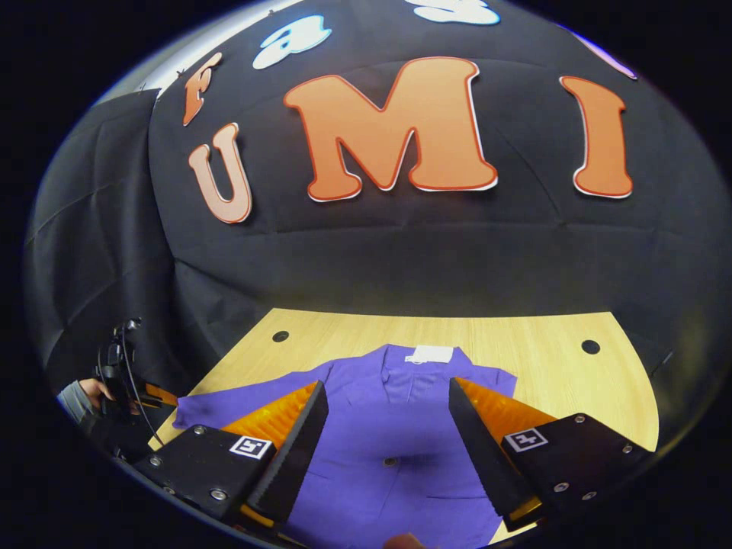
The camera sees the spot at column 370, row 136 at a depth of 0.365 m.
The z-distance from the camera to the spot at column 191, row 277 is 0.799 m.
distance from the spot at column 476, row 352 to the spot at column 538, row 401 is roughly 0.206 m
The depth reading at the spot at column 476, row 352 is 0.497 m.
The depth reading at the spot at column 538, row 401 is 0.314 m.
